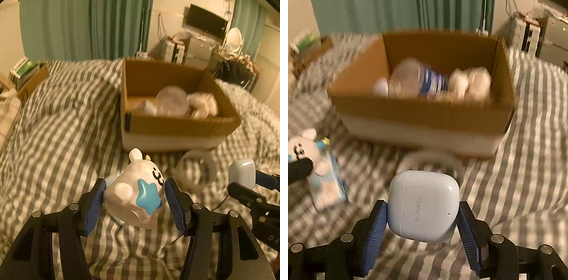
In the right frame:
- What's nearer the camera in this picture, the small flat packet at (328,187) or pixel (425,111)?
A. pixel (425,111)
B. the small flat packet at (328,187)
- A.
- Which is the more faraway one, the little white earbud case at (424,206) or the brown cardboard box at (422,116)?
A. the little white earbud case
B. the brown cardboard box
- B.
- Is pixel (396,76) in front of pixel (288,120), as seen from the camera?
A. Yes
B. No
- A.
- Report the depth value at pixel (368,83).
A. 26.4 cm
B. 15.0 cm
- A.
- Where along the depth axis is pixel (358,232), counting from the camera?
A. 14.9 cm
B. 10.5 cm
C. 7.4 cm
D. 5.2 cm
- C.
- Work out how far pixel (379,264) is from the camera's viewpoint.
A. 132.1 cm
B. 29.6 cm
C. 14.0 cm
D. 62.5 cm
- C.
